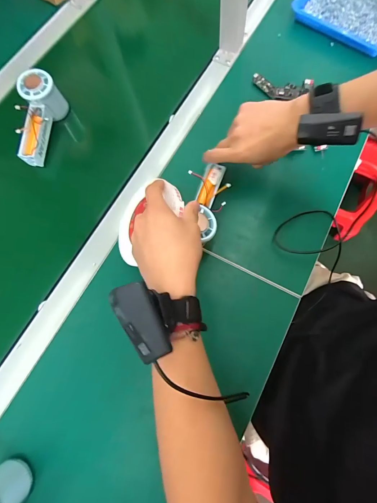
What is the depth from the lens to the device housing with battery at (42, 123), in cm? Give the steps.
Edge pixels: (40, 68), (42, 167)
Real size across the line of sight: about 16.9 cm
Size in the image = sqrt((42 - 40)^2 + (167 - 68)^2) = 99 px
Focal length: about 260 px
Distance from the camera = focal length * real size / size in the image = 260 * 16.9 / 99 = 44.4 cm
